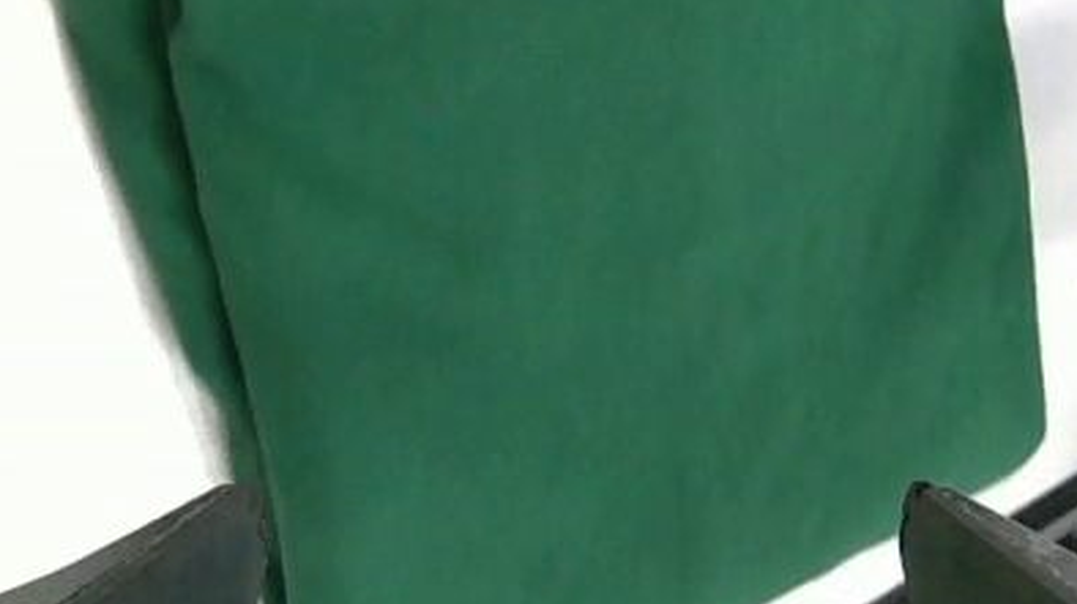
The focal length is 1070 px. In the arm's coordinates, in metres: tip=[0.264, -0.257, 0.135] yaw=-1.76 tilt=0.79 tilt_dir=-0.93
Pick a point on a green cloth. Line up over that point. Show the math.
Green cloth: pixel (580, 214)
Spot straight below the gripper: (299, 346)
Gap right in the picture ≈ 0.071 m
Gap up in the picture ≈ 0.022 m
Picture right, in the arm's axes = (cos(yaw), sin(yaw)) = (cos(-1.76), sin(-1.76)) = (-0.188, -0.982)
Picture up, in the arm's axes = (-sin(yaw), cos(yaw)) = (0.982, -0.188)
Move = gap right × picture right + gap up × picture up = 0.071 × (-0.188, -0.982) + 0.022 × (0.982, -0.188) = (0.008, -0.074) m
New position = tip + move = (0.264, -0.257) + (0.008, -0.074) = (0.272, -0.331) m
Length of the move = √(0.008² + (-0.074)²) = 0.074 m
Lined up before the move (within 0.02 m)? 0.074 ≥ 0.02, so no
